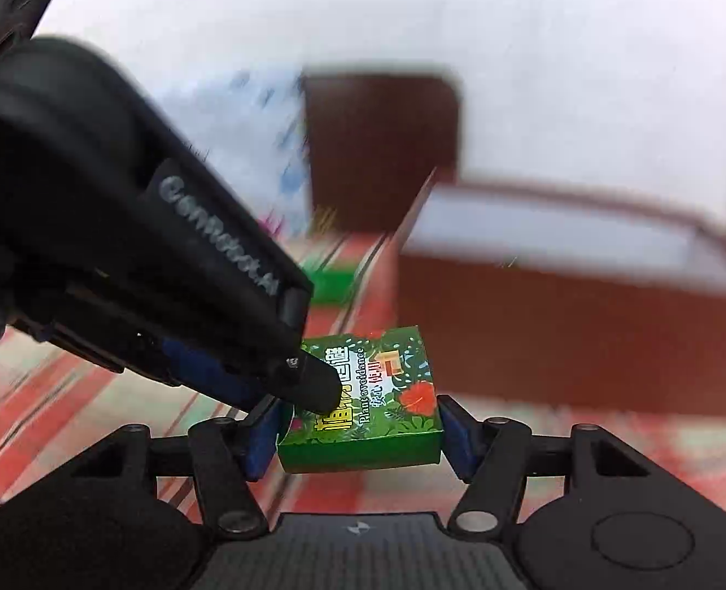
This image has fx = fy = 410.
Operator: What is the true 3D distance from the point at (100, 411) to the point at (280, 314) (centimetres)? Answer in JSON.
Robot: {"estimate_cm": 23.0}
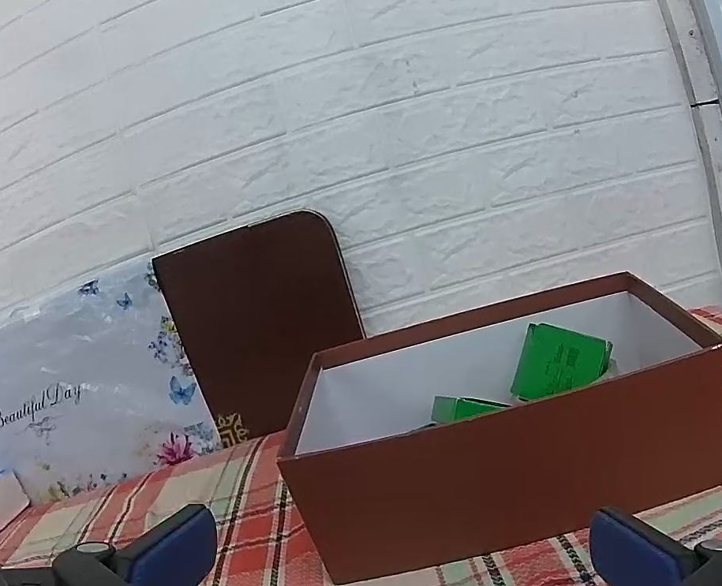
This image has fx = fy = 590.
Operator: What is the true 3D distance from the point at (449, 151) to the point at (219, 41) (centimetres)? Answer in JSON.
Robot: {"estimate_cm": 30.2}
